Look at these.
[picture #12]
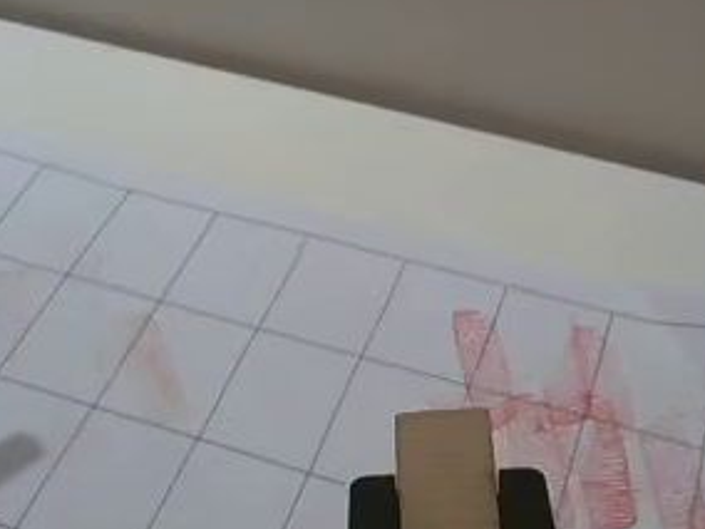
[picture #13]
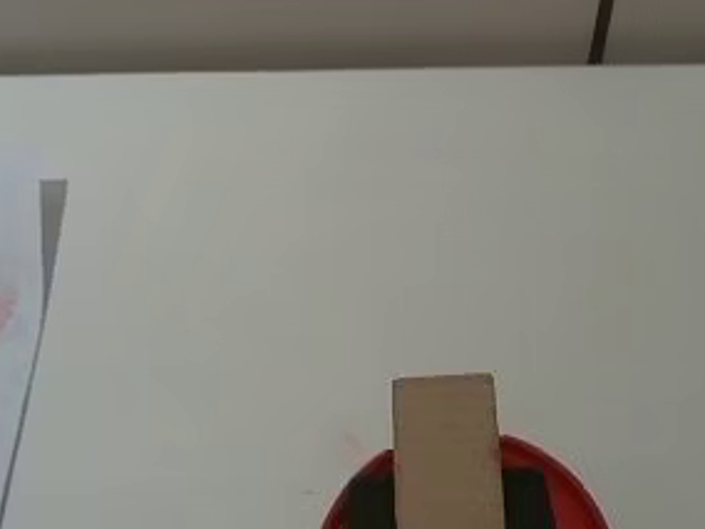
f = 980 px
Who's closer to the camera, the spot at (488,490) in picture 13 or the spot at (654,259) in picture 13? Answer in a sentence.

Looking at the spot at (488,490) in picture 13 and the spot at (654,259) in picture 13, the camera sits closer to the spot at (488,490) in picture 13.

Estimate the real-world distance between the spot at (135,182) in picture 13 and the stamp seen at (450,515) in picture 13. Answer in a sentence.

Taking depth into account, the spot at (135,182) in picture 13 and the stamp seen at (450,515) in picture 13 are 15 cm apart.

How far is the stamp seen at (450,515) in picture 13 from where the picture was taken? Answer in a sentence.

From where the picture was taken, the stamp seen at (450,515) in picture 13 is about 16 cm away.

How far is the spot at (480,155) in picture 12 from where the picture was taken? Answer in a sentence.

The distance from the camera to the spot at (480,155) in picture 12 is 33 cm.

